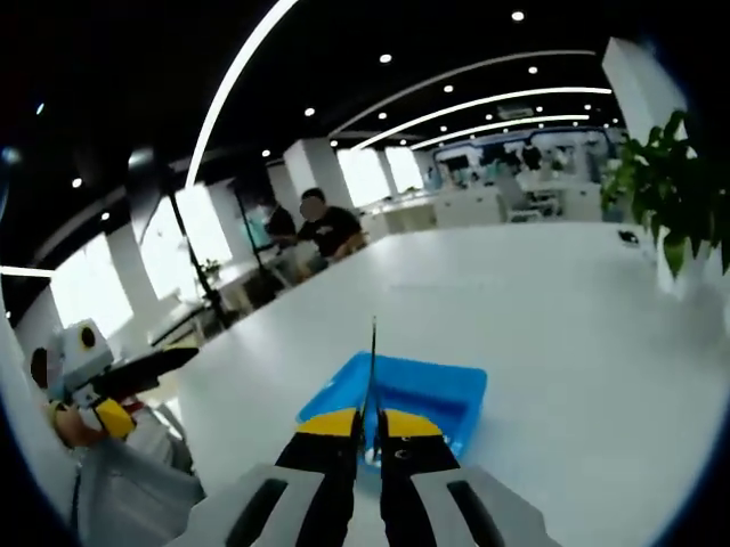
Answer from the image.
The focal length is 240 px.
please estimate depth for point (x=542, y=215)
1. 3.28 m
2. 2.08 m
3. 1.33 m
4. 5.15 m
3. 1.33 m
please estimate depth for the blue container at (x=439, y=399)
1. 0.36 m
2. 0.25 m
2. 0.25 m
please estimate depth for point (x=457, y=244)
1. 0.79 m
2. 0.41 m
1. 0.79 m
